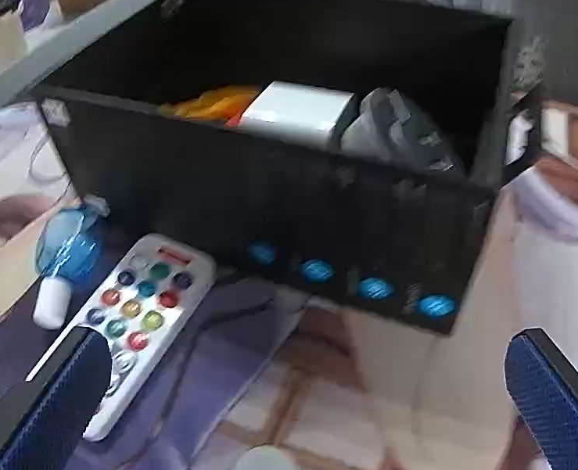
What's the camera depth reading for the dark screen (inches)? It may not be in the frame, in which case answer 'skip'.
skip
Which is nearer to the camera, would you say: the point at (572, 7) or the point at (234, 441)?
the point at (234, 441)
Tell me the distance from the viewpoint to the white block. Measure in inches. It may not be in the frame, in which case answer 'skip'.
8.2 inches
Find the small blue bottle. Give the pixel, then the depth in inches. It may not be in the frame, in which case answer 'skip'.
(72, 257), 7.3 inches
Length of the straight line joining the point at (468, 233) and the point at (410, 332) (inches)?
2.2 inches
